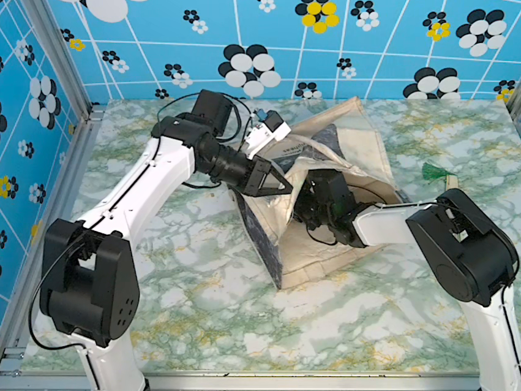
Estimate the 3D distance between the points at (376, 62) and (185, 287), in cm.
71.6
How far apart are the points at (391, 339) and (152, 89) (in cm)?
84.7
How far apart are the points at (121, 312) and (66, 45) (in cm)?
81.9
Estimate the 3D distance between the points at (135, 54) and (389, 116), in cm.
68.0
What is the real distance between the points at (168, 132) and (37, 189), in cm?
59.1
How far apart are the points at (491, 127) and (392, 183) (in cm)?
51.0
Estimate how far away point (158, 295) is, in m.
0.908
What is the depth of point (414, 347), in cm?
83.9
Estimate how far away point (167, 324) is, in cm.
87.1
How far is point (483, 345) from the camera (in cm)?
62.0
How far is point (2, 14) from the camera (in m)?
0.907
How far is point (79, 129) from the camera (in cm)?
125.1
